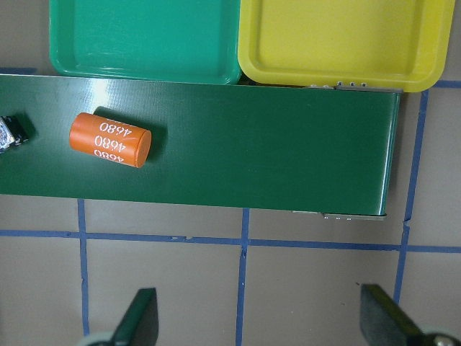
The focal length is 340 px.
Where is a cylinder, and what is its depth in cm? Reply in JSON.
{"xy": [106, 138], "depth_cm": 38.4}
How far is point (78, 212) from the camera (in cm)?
50.4
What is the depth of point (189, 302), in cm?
52.9
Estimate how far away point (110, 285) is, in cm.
52.7
